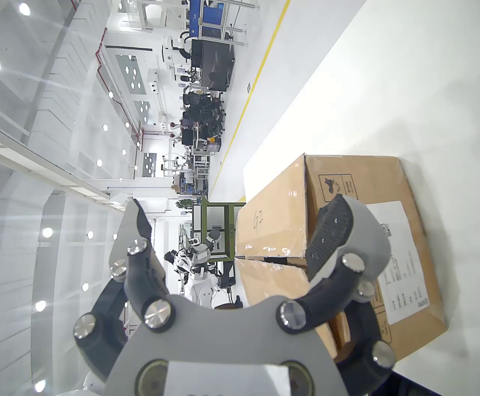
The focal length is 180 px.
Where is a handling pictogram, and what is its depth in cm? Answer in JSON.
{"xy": [336, 186], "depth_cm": 21.4}
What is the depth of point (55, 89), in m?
3.530
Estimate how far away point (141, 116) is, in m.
6.452
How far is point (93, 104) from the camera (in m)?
4.707
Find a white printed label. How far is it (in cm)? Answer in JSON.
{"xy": [401, 270], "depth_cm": 20.0}
